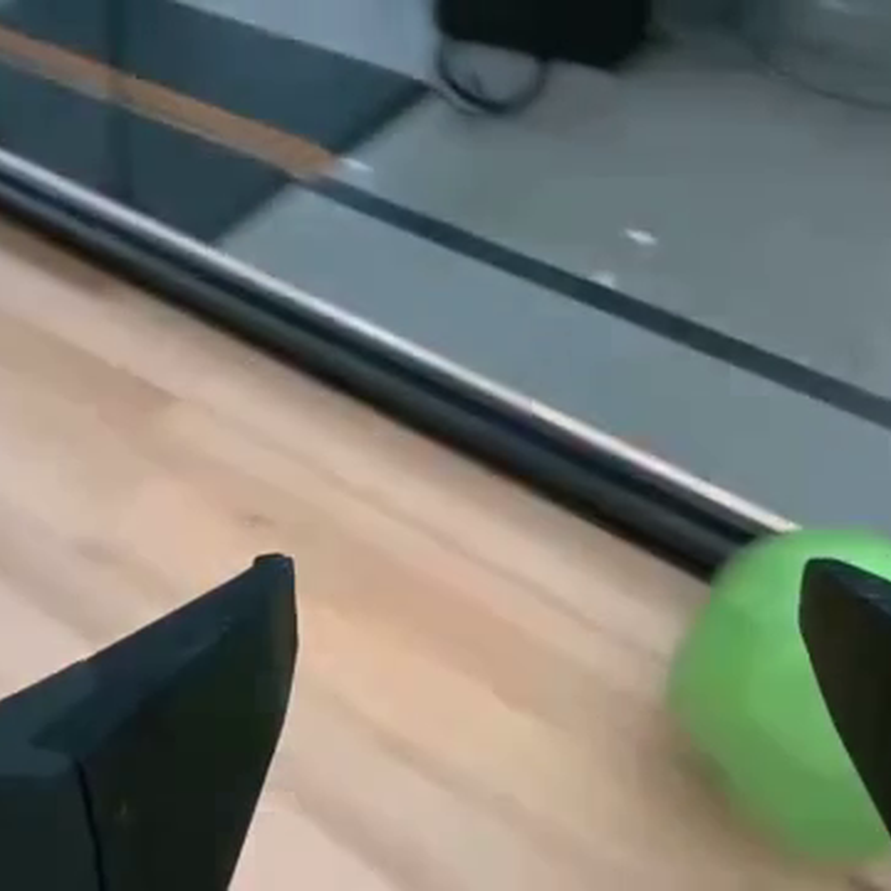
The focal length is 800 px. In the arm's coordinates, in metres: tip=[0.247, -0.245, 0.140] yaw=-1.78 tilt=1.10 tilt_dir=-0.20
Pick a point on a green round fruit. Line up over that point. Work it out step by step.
Green round fruit: pixel (748, 706)
Going straight down, the gripper lands at: (535, 872)
Error right in the picture ≈ 0.050 m
Error up in the picture ≈ 0.021 m
Picture right, in the arm's axes = (cos(yaw), sin(yaw)) = (cos(-1.78), sin(-1.78)) = (-0.208, -0.978)
Picture up, in the arm's axes = (-sin(yaw), cos(yaw)) = (0.978, -0.208)
Move = error right * picture right + error up * picture up = 0.050 * (-0.208, -0.978) + 0.021 * (0.978, -0.208) = (0.010, -0.053) m
New position = tip + move = (0.247, -0.245) + (0.010, -0.053) = (0.257, -0.298) m
Distance to move = sqrt(0.010^2 + (-0.053)^2) = 0.054 m
Lined up before the move (within 0.02 m)? 0.054 >= 0.02, so no
